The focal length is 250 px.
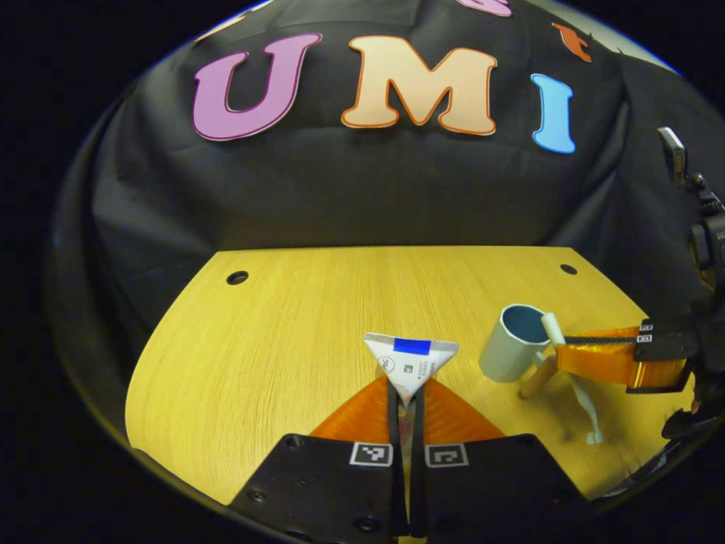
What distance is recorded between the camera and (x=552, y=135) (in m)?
0.411

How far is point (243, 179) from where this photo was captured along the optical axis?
49.3 cm

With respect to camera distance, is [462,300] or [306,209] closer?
[462,300]

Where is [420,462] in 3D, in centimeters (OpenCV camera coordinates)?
(1.5, 7.3, 5.8)

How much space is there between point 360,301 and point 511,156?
21.28 inches

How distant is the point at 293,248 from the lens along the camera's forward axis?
653mm

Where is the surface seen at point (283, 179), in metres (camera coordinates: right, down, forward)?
(-0.189, -0.236, 0.507)

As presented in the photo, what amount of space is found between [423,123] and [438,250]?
0.380m

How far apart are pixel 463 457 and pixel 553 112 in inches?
30.76

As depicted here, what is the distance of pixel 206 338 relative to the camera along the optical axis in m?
0.383

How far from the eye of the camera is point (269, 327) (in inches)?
16.53

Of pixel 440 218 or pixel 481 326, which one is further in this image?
pixel 440 218

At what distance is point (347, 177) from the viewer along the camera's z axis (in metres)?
0.519

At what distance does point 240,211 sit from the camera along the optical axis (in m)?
0.549

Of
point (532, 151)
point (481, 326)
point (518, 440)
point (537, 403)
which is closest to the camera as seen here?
point (518, 440)

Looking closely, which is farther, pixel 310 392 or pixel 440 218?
pixel 440 218

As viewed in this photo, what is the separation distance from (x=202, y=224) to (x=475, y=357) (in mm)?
715

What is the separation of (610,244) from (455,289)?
0.740 meters

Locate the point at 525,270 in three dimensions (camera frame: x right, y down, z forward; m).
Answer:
(0.430, -0.005, 0.554)

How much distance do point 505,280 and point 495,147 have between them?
377 millimetres

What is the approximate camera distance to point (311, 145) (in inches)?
18.09

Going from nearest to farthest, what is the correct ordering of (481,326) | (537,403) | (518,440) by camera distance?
(518,440)
(537,403)
(481,326)

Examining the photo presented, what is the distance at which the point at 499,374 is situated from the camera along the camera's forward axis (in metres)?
0.287
